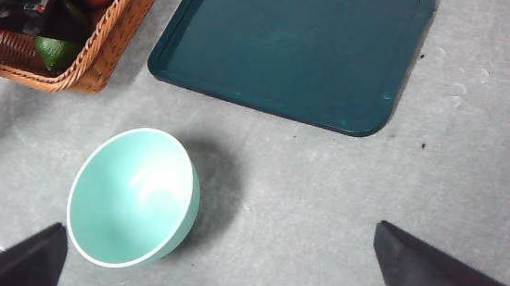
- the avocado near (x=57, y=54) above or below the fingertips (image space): Above.
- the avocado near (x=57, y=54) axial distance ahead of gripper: 0.381 m.
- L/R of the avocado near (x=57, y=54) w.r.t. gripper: Left.
